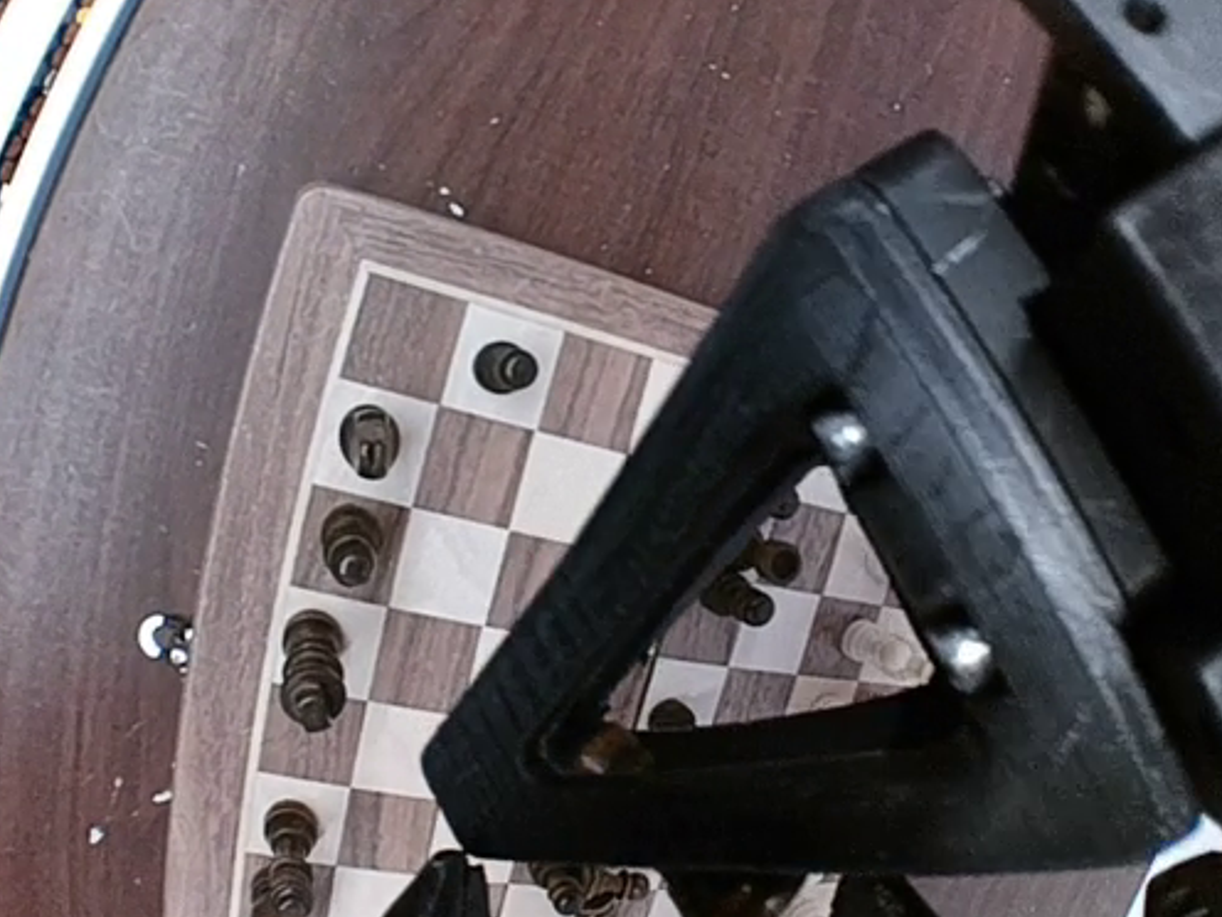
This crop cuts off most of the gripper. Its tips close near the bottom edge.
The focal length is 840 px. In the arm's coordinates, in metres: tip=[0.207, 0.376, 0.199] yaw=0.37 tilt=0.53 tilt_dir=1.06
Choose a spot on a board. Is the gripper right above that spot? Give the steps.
Board: pixel (390, 297)
Where the gripper would land: (659, 888)
Offset right in the picture ≈ -0.009 m
Offset up in the picture ≈ 0.085 m
Picture right, in the arm's axes = (cos(yaw), sin(yaw)) = (cos(0.37), sin(0.37)) = (0.932, 0.362)
Picture up, in the arm's axes = (-sin(yaw), cos(yaw)) = (-0.362, 0.932)
Move = offset right × picture right + offset up × picture up = -0.009 × (0.932, 0.362) + 0.085 × (-0.362, 0.932) = (-0.039, 0.076) m
New position = tip + move = (0.207, 0.376) + (-0.039, 0.076) = (0.168, 0.452) m
Length of the move = √((-0.039)² + 0.076²) = 0.085 m
Lined up (within 0.02 m)? 0.085 ≥ 0.02, so no
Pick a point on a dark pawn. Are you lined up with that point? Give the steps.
Dark pawn: pixel (503, 370)
Where the gripper would land: (659, 888)
Offset right in the picture ≈ 0.019 m (measured parallel to the ground, though from here the point appears left of the landing spot)
Offset up in the picture ≈ 0.062 m
Picture right, in the arm's axes = (cos(yaw), sin(yaw)) = (cos(0.37), sin(0.37)) = (0.932, 0.362)
Picture up, in the arm's axes = (-sin(yaw), cos(yaw)) = (-0.362, 0.932)
Move = offset right × picture right + offset up × picture up = 0.019 × (0.932, 0.362) + 0.062 × (-0.362, 0.932) = (-0.005, 0.065) m
New position = tip + move = (0.207, 0.376) + (-0.005, 0.065) = (0.202, 0.441) m
Length of the move = √((-0.005)² + 0.065²) = 0.065 m
Lined up (within 0.02 m)? 0.065 ≥ 0.02, so no
